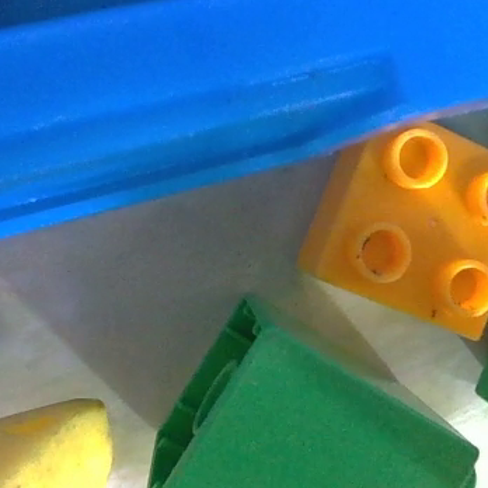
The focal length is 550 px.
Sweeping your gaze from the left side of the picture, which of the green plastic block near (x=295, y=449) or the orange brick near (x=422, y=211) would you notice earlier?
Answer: The green plastic block
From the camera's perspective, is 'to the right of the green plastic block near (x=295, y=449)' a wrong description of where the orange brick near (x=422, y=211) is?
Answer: No
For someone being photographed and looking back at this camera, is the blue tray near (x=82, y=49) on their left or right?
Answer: Right
